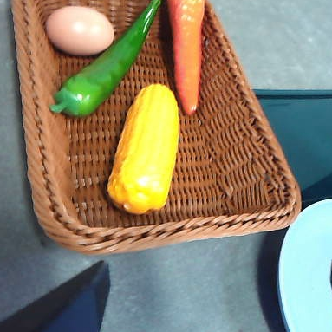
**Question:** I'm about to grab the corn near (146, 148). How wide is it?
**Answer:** Something like 1.8 in.

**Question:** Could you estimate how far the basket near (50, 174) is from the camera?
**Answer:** I'd estimate 9.7 in.

